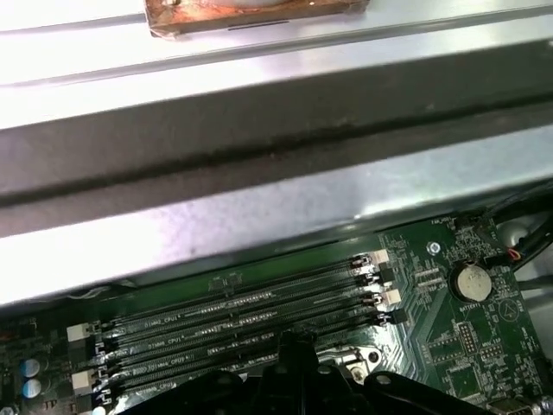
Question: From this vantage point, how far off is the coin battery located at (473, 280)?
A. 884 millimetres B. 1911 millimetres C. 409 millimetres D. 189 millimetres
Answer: D

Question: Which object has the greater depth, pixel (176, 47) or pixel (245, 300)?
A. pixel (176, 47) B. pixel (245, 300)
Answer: A

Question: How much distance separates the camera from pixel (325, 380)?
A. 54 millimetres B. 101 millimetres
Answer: B

